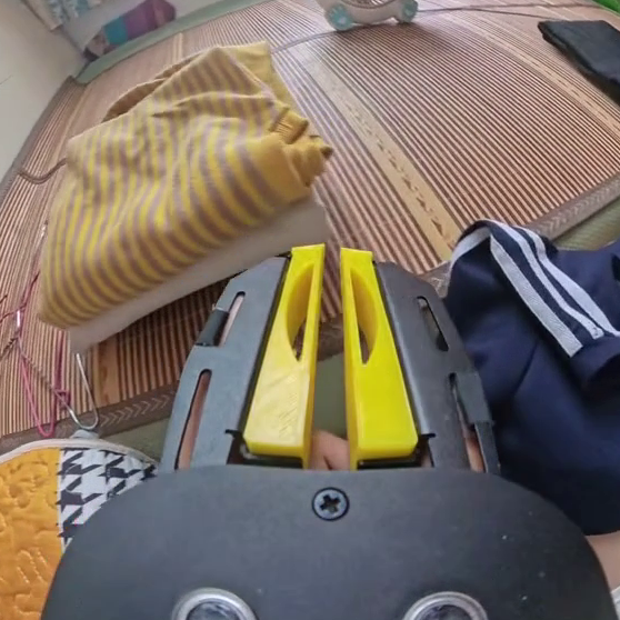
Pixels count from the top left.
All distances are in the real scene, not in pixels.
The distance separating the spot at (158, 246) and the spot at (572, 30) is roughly 85 cm.
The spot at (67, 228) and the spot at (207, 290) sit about 16 cm from each other.
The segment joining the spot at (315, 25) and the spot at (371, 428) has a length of 89 cm.
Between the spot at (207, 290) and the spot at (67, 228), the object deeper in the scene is the spot at (207, 290).
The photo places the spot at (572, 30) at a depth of 32 cm.
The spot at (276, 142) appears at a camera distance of 18 cm.
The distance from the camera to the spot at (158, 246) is 21 cm.
